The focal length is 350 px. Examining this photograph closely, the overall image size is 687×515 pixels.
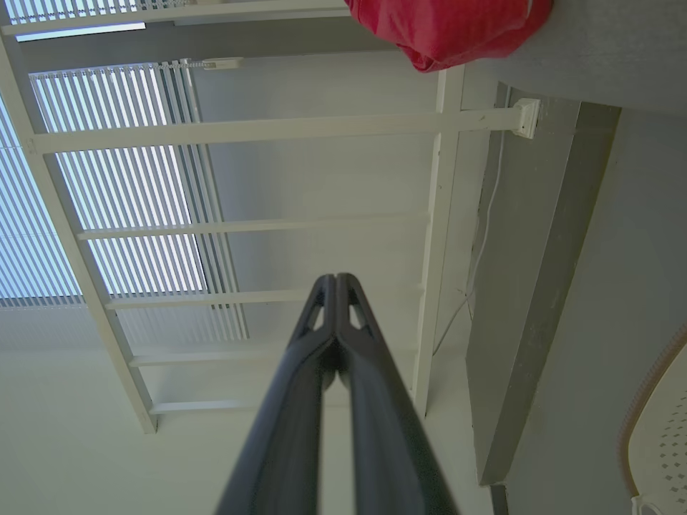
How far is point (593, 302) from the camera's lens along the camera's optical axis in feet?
2.080

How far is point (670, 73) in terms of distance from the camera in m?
0.178

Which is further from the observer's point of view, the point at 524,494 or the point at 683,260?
the point at 524,494

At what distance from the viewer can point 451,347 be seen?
1190 mm

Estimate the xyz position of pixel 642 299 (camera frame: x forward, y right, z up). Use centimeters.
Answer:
(53.7, 45.0, -6.3)

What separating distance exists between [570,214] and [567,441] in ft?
1.523

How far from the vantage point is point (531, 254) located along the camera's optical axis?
2.431 ft

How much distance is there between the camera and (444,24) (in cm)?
21.2

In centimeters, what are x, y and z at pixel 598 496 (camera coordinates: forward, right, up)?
(64.5, 46.9, -44.0)

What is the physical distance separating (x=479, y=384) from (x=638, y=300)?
0.491 m

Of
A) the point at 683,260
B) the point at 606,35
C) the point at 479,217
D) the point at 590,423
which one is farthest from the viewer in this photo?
the point at 479,217

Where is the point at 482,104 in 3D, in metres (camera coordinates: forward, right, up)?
(0.731, 0.286, 0.316)

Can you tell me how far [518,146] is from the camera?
693 mm

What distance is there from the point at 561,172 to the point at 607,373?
1.192 ft

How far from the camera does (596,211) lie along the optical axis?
2.002 ft

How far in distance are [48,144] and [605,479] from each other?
121.6 centimetres

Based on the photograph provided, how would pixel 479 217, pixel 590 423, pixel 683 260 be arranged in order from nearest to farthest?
1. pixel 683 260
2. pixel 590 423
3. pixel 479 217

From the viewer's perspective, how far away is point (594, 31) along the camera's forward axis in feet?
0.642

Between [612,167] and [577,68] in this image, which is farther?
[612,167]

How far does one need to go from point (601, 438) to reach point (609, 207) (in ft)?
1.349

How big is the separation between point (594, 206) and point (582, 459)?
0.488 metres

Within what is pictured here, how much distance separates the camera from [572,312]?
0.692 metres

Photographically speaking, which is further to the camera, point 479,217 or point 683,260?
point 479,217
